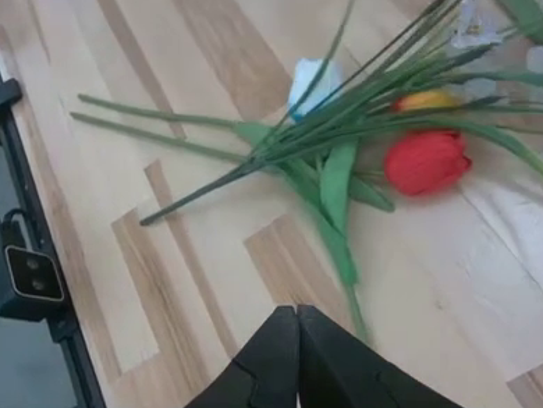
Width-wise, the red tulip at (426, 158) comes in at 5 centimetres.
